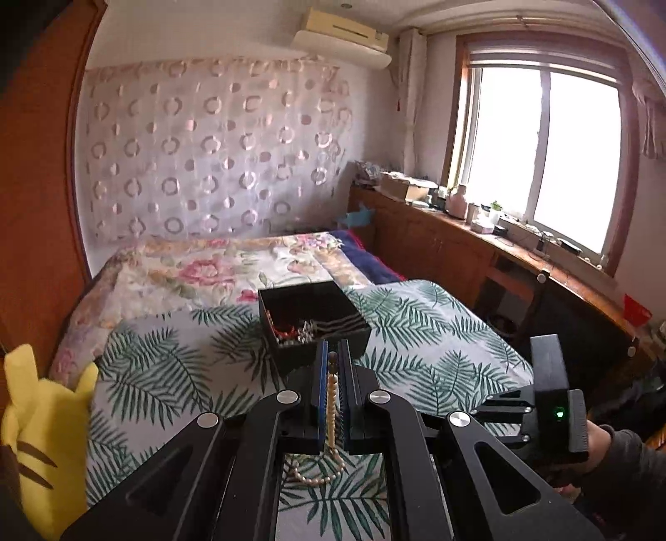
Does the gap between the lens and the spot at pixel column 416, row 171 exceed 3 m? Answer: no
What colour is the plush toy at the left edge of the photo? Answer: The plush toy is yellow.
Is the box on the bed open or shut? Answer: The box on the bed is open.
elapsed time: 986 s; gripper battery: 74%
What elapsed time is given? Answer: The elapsed time given is 986 s.
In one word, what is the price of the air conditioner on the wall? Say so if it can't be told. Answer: Unknown
